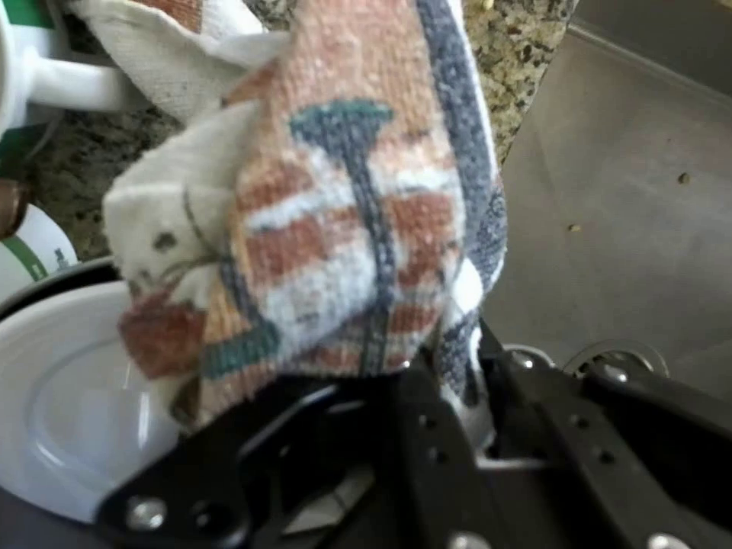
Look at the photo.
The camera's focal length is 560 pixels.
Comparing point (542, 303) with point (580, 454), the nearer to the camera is point (580, 454).
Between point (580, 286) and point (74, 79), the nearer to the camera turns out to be point (74, 79).
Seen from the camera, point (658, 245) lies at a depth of fifty-two centimetres.
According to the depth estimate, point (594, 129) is forty-eight centimetres from the camera.
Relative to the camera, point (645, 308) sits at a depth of fifty-four centimetres.
